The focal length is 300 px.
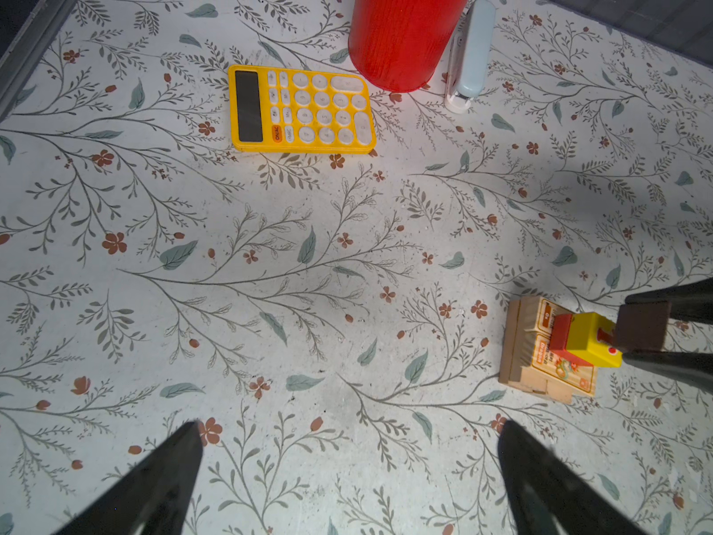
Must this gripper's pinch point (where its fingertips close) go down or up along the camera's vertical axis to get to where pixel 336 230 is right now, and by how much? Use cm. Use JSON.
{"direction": "up", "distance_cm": 8.4}

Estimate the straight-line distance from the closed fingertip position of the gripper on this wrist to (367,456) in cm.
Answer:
17.9

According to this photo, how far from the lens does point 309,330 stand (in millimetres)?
261

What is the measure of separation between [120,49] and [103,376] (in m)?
0.286

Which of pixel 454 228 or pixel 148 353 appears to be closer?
pixel 148 353

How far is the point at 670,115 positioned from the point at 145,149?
0.645m

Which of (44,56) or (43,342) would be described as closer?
(43,342)

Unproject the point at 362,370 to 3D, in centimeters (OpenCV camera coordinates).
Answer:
(0.5, 8.3, 26.2)

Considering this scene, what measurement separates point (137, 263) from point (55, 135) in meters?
0.133

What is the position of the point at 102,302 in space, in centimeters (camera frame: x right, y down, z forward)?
(-20.2, 2.6, 23.4)

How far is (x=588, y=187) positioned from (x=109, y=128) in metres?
0.508

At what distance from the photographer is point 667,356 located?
18.0 cm

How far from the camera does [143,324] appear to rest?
0.774 ft

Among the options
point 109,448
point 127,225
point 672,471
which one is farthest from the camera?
point 672,471

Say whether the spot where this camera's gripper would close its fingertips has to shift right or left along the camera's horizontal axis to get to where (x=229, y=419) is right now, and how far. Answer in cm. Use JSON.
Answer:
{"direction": "left", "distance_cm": 9.6}

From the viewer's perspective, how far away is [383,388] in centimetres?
26.2

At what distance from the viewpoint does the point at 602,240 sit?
34.7 cm

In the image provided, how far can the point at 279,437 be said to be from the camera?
237 mm

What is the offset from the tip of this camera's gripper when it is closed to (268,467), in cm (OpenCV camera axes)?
(-6.5, 9.3, 13.6)

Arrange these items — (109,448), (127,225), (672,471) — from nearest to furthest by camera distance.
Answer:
(109,448)
(127,225)
(672,471)

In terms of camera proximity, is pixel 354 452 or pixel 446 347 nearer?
pixel 354 452

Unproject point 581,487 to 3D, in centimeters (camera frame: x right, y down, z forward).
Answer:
(5.1, 4.6, 6.9)

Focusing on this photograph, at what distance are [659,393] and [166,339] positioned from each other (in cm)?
47.1

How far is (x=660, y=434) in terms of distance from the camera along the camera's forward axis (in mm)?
303

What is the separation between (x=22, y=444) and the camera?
20.3 cm

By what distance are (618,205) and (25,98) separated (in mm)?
618

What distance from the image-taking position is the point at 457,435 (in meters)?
0.265
